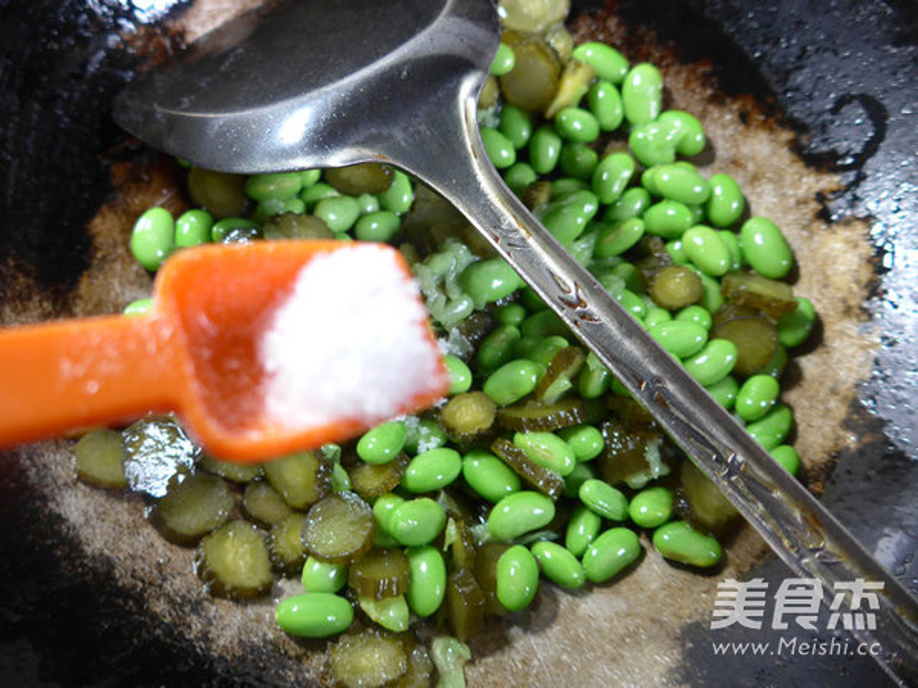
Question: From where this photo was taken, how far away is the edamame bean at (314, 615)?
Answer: Its depth is about 25.2 cm.

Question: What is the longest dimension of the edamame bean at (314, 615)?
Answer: 1.6 cm or so.

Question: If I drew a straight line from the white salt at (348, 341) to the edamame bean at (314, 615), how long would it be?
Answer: Estimated: 7.7 cm.

